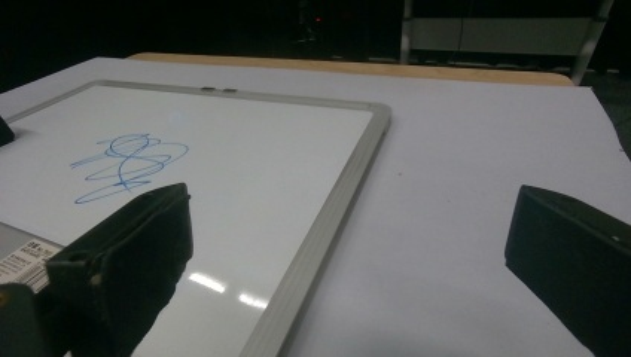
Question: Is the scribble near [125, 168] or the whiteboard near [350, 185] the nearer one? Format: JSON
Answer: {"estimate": "whiteboard"}

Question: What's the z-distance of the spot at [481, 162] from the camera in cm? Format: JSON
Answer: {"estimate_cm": 25.9}

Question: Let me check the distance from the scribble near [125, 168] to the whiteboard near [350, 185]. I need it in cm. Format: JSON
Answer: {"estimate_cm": 20.2}

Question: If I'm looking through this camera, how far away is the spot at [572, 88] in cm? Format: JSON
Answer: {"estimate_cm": 34.7}

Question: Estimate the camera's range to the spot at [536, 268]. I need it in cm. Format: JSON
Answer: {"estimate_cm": 8.0}

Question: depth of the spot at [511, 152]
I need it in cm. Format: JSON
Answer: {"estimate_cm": 26.6}

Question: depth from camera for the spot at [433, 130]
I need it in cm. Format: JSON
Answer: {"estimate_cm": 30.4}

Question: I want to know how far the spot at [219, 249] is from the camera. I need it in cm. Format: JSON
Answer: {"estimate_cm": 20.6}

